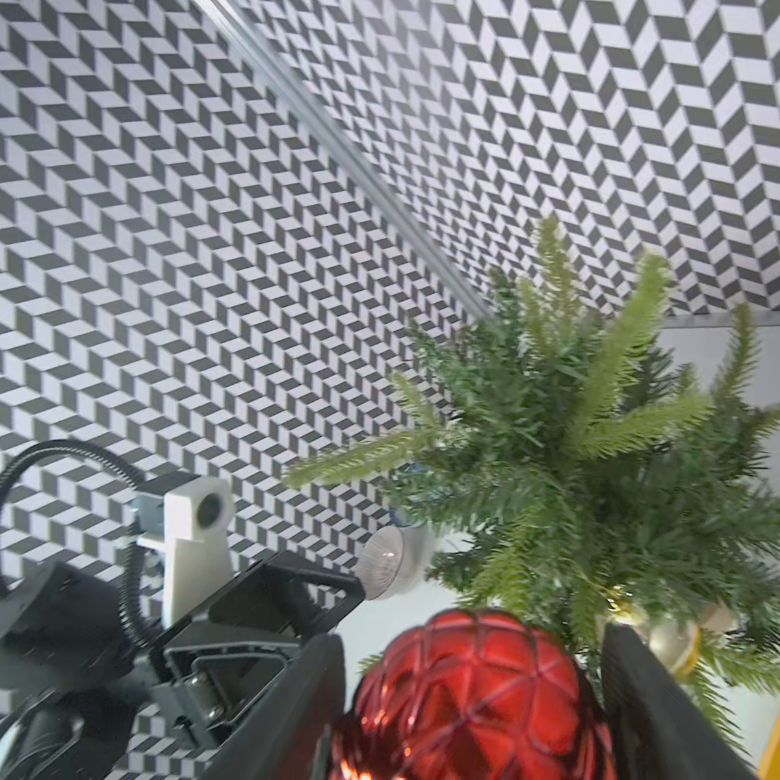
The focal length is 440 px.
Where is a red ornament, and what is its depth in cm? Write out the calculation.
Pixel: (476, 702)
Edges: (355, 694), (592, 694)
Span in pixels = 592 - 355 = 237 px
True span ≈ 4.3 cm
Distance from the camera = focal length × true span / span in pixels = 440 × 4.3 / 237 = 8.0 cm
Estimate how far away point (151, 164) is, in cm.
60.4
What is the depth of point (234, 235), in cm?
68.0
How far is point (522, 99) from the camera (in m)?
0.509
